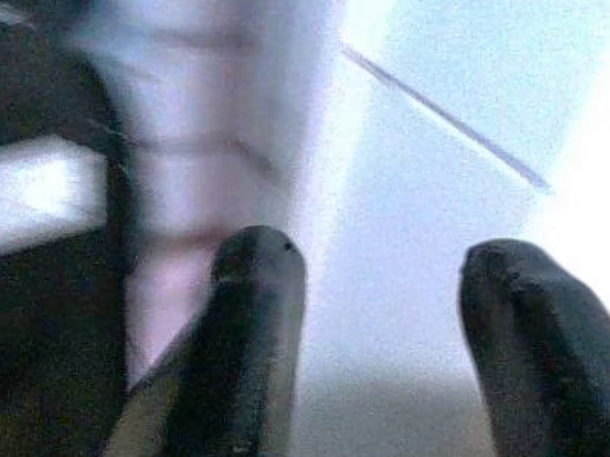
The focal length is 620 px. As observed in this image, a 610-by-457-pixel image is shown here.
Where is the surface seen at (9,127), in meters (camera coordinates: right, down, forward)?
(-0.141, -0.049, 0.298)

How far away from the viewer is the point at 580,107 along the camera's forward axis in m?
0.207

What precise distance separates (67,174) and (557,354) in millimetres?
308

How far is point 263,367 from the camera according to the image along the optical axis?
0.066 metres

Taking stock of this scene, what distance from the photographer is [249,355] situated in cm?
6.7

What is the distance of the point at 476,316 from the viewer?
3.57 inches

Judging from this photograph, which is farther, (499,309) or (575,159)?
(575,159)

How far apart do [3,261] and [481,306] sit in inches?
12.11

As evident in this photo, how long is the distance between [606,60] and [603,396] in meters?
0.165

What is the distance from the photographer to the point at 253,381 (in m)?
0.064

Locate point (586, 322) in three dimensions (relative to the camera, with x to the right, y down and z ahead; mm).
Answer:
(33, 11, 71)

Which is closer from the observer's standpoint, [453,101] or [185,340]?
[185,340]

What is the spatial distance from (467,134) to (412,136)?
33 millimetres

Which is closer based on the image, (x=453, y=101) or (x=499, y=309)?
(x=499, y=309)

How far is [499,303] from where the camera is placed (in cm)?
8.2

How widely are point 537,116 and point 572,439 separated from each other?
185 millimetres

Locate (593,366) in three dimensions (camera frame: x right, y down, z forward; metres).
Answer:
(0.031, 0.015, 0.065)

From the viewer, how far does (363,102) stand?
30.0cm

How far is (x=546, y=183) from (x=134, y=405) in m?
0.202

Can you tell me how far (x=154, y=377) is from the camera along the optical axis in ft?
0.222

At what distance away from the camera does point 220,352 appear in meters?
0.067
